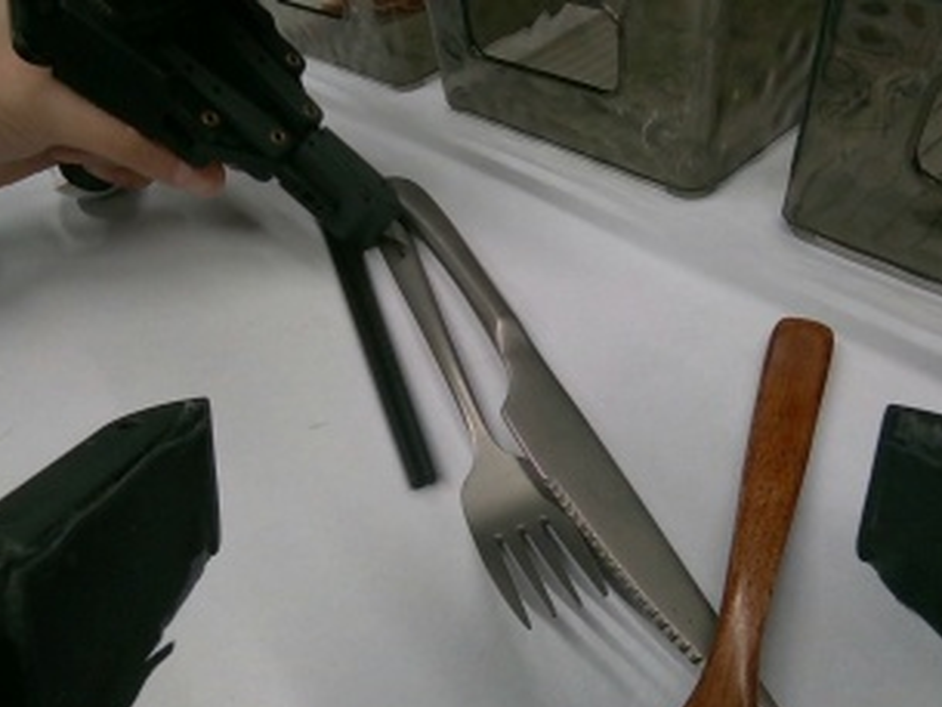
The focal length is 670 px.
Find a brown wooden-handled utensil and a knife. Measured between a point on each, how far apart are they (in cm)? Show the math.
Brown wooden-handled utensil: at (770, 461), depth ≈ 16.0 cm
Knife: at (591, 486), depth ≈ 16.7 cm
Offset across the image ≈ 4.2 cm
Depth offset = 16.7 - 16.0 = 0.7 cm
Straight-line distance = sqrt(offset across the image^2 + depth offset^2) = sqrt(4.2^2 + 0.7^2) = 4.3 cm
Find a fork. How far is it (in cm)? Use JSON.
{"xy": [520, 526], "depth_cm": 16.5}
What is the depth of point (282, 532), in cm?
18.2
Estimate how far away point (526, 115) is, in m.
0.283
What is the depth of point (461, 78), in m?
0.304
